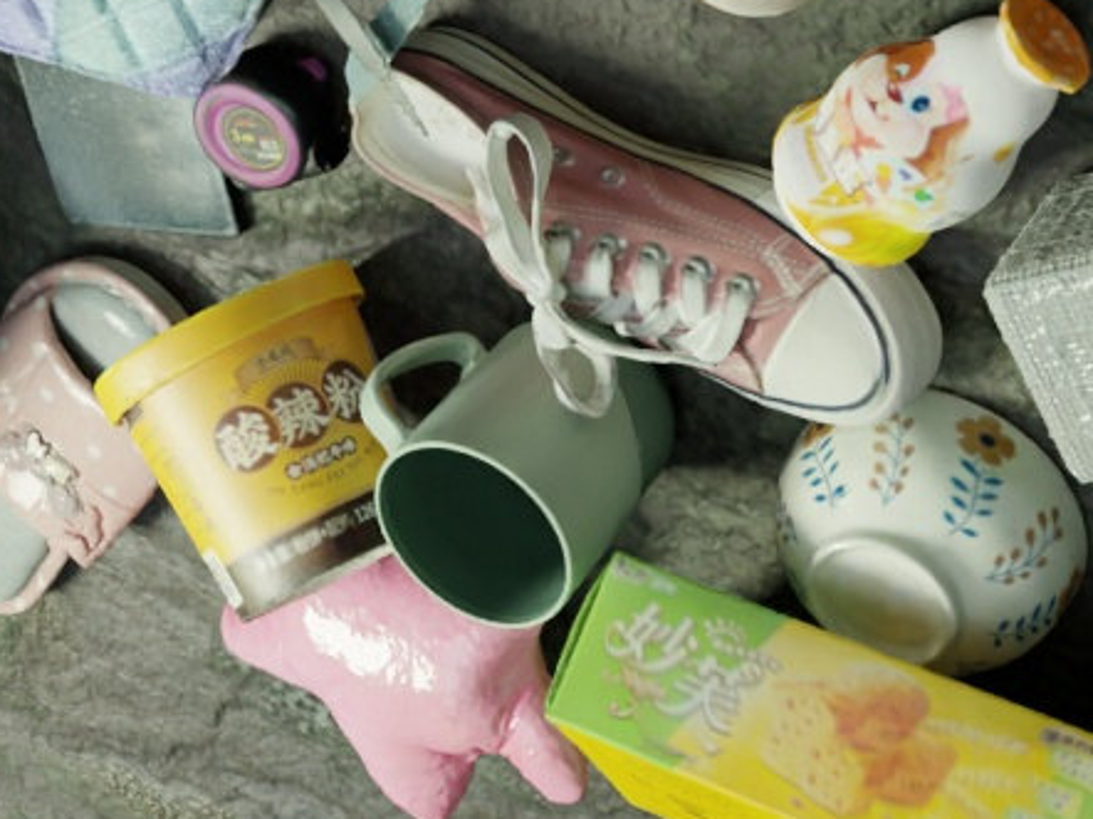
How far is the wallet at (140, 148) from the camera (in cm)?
98.8
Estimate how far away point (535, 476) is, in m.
0.844
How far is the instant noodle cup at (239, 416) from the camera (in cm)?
93.0
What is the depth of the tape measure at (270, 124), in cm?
92.7
